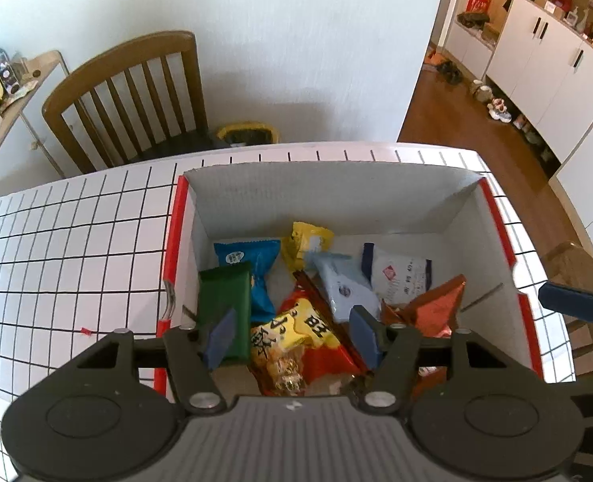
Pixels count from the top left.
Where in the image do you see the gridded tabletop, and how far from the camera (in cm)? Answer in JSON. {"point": [68, 230], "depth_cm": 31.4}
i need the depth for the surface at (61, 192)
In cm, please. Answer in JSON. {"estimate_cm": 34.4}
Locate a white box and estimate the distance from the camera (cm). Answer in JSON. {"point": [320, 198], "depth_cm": 26.6}
